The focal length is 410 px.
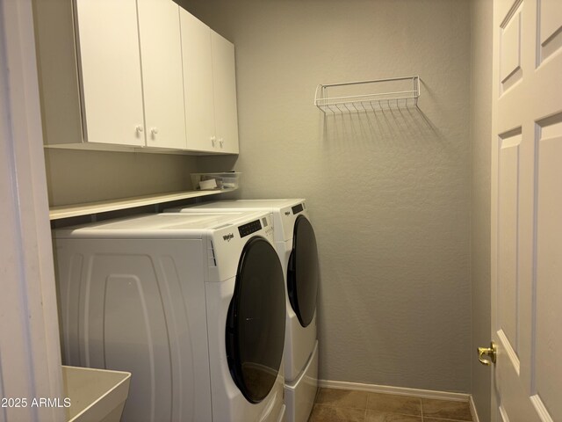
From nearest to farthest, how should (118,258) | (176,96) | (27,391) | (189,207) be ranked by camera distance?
(27,391) → (118,258) → (176,96) → (189,207)

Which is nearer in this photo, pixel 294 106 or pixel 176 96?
pixel 176 96

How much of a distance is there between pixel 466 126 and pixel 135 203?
1.91 meters

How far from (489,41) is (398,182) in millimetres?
958

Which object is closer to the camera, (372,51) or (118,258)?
(118,258)

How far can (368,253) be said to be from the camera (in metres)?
2.69

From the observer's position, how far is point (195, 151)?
99.7 inches

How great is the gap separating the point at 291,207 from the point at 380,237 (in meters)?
0.75

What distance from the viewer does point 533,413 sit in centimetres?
85

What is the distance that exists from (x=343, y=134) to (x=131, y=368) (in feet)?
6.04

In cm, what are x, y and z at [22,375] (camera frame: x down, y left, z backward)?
(23, 36, -58)

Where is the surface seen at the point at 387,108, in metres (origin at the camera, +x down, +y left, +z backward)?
(-0.64, -0.66, -2.57)

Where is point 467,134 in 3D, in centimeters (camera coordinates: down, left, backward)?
(-46, -111, -246)

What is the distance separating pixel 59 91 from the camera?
146cm

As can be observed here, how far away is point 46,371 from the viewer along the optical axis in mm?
623

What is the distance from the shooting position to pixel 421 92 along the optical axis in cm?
251

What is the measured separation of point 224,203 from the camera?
260 centimetres

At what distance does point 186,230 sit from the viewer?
1403 millimetres

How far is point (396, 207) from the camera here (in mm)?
2613

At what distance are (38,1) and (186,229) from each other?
0.95m

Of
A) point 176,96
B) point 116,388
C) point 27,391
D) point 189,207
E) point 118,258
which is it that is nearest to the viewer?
point 27,391

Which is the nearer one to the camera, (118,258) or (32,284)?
(32,284)

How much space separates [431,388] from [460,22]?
88.3 inches
